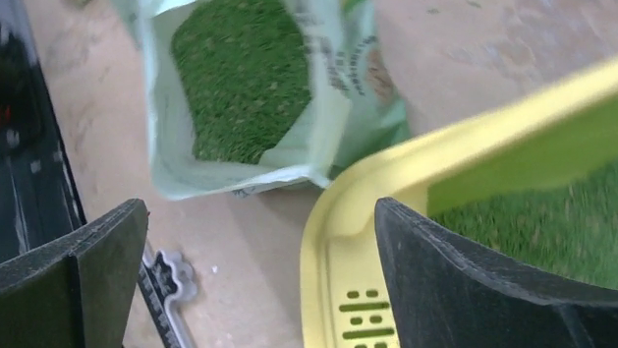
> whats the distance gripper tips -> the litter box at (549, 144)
0.218 meters.
